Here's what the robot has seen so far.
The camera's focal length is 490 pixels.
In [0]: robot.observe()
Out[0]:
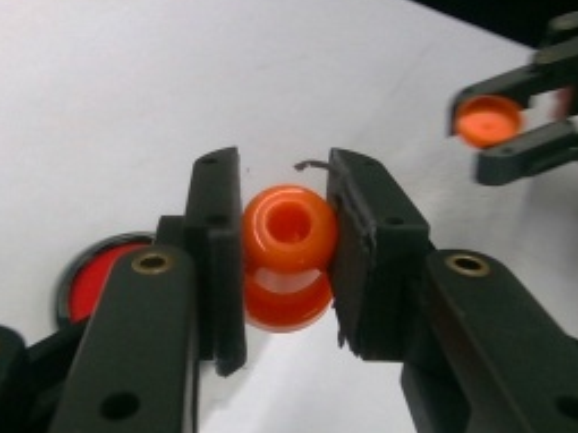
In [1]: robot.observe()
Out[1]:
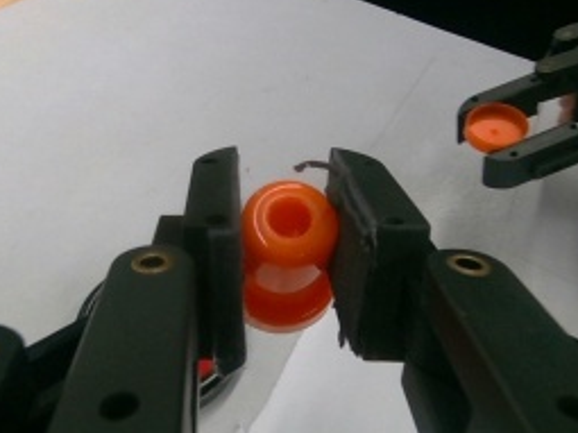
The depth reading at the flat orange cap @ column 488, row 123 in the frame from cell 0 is 216 mm.
